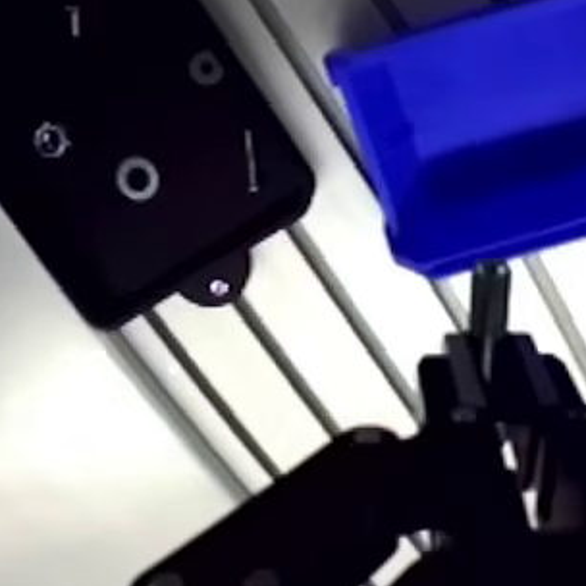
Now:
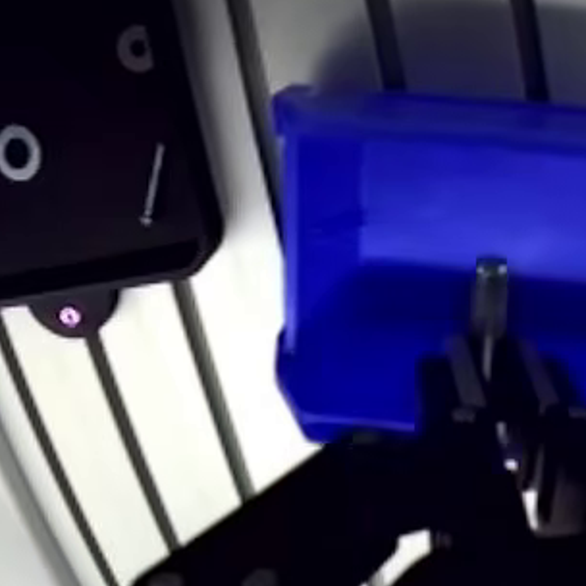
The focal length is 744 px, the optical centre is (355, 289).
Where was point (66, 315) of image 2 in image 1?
[215, 287]
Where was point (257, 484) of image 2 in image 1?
[403, 369]
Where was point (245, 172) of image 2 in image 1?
[317, 132]
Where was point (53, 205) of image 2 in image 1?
[177, 207]
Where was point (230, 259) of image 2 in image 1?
[329, 199]
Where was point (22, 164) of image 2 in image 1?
[144, 186]
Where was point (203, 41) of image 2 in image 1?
[250, 45]
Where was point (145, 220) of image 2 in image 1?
[253, 188]
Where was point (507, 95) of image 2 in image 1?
[479, 5]
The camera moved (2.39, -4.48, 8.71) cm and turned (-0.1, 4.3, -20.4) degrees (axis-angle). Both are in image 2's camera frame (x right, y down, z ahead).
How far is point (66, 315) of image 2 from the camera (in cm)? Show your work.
Match in image 1: (215, 287)
Lens distortion: too large to triangulate
Estimated depth ≈ 29.7 cm
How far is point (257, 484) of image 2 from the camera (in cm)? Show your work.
Match in image 1: (403, 369)
Lens distortion: too large to triangulate
Estimated depth ≈ 33.2 cm
